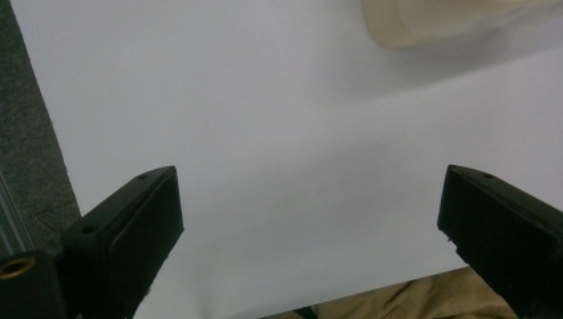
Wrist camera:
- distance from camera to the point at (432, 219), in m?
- ~0.320 metres.
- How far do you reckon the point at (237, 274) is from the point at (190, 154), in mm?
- ~137 millimetres.
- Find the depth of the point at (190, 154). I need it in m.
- ~0.285 metres.
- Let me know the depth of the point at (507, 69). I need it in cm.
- ~30.0 centimetres.
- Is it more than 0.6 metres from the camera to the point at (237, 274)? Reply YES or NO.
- NO.
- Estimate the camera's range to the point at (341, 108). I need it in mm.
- ~291 millimetres.
